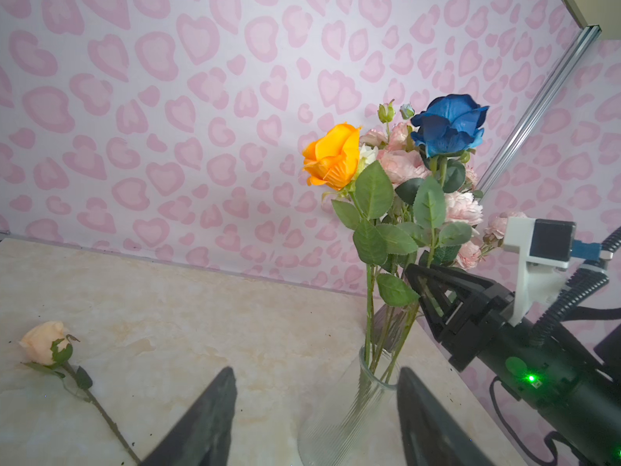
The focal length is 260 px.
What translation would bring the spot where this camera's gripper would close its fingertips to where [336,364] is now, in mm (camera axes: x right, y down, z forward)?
(59, 233, 507)

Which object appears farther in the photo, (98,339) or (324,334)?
(324,334)

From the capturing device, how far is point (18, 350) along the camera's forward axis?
0.370 meters

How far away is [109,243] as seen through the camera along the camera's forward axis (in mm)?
603

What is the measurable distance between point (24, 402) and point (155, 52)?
0.529 m

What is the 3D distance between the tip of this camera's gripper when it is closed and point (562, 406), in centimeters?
23.4

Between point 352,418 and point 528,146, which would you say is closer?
point 352,418

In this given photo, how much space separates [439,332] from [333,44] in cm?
56.9

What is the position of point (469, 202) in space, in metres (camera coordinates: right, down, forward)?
(0.191, -0.034, 0.308)

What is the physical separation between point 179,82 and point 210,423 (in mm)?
584

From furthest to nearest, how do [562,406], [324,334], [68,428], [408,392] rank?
1. [324,334]
2. [68,428]
3. [562,406]
4. [408,392]

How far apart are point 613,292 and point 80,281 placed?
3.737 feet

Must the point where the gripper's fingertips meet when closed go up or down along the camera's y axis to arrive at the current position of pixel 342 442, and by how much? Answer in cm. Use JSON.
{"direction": "down", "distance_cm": 23.3}

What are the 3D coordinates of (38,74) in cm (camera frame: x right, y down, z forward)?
(-45.4, -24.7, 44.1)

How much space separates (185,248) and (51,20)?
0.441 meters

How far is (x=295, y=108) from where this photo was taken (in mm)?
598

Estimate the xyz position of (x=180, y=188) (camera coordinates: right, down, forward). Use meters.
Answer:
(-0.295, -0.093, 0.598)

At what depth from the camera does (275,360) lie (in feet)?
1.774

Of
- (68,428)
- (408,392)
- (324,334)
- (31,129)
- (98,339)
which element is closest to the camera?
(408,392)

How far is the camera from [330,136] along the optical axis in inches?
9.77

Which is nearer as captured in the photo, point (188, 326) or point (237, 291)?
point (188, 326)

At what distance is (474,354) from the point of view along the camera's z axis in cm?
23.2

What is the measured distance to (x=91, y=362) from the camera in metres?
0.398

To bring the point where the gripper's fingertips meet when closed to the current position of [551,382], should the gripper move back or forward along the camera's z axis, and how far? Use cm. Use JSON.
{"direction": "forward", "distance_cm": 11.1}

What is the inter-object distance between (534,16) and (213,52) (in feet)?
2.649

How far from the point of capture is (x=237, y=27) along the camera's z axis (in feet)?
1.635

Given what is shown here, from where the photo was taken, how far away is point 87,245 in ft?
1.935
